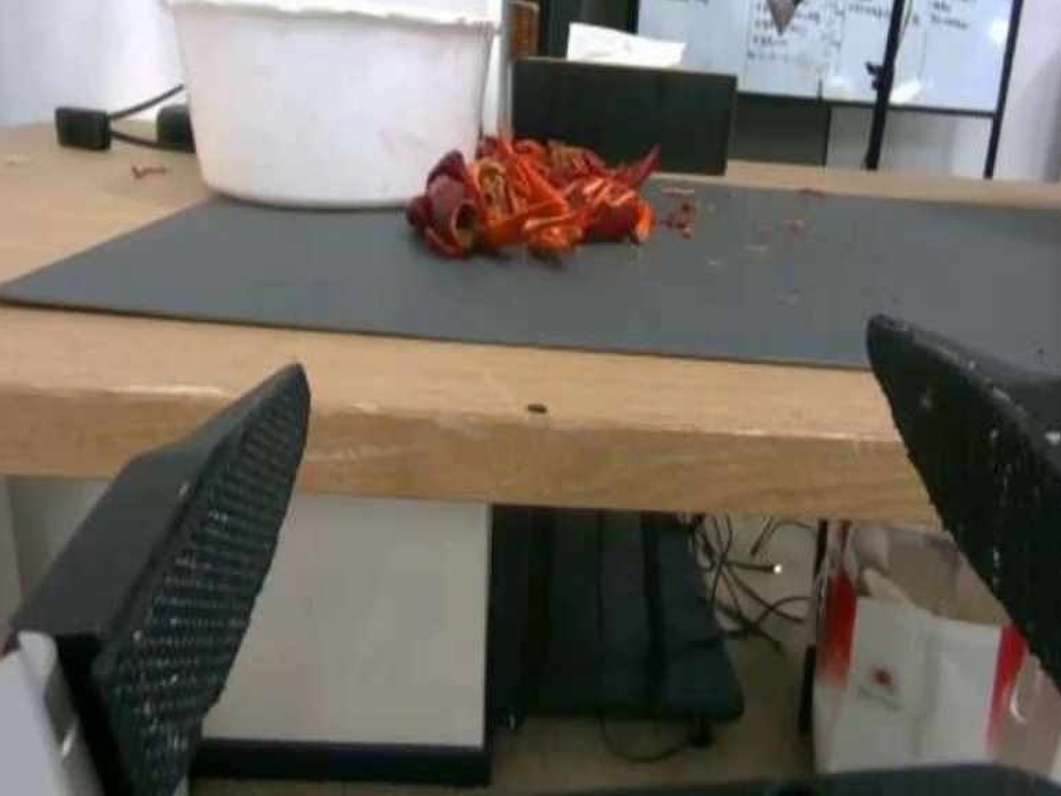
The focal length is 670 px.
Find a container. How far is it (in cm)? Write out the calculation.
Position in the image: (328, 105)
Endpoints: (189, 91), (479, 120)
Span in the image = √((479 − 189)² + (120 − 91)²) = 291 px
True span ≈ 17.7 cm
Depth = focal length × true span / span in the image = 670 × 17.7 / 291 = 40.8 cm
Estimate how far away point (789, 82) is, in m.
2.554
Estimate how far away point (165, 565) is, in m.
0.074
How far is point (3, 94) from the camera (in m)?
0.815
